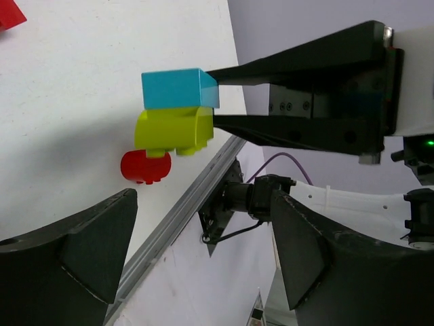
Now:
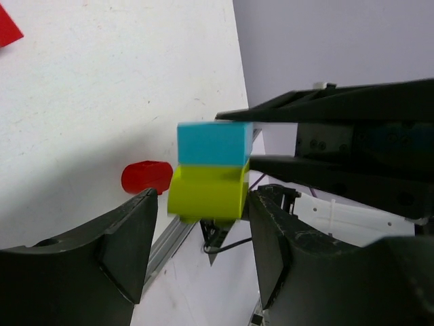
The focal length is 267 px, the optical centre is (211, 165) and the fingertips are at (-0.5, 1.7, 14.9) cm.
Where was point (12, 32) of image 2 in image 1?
[15, 16]
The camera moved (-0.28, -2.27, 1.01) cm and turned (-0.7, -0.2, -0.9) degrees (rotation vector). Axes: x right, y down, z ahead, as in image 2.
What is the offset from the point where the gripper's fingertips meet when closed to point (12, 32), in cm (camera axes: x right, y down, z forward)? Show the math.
Match in image 1: (15, 16)
Lens distortion: small
Corrected for the turn = (15, 16) rotated by (0.7, 0.2, 0.9) degrees = (17, 9)
Shift in y = 9 - 32 = -23 px
Pixels from centre = 9 - 165 = -156 px
Depth = (focal length * move down - pixels from centre * move ahead) / shift = (267 * (-2.27) - (-156) * 1.01) / (-23) = (-606.09 - (-157.56)) / (-23) = -448.53 / (-23) = 19.5 cm
Right of the camera ~ -14.7 cm
Down from the camera ~ -9.8 cm
From the fingertips = (right, down, depth) - fingertips = (-14.7, -9.8, 19.5) - (-0.5, 1.7, 14.9) = (-14.2, -11.5, 4.6) cm
Between the fingers? no
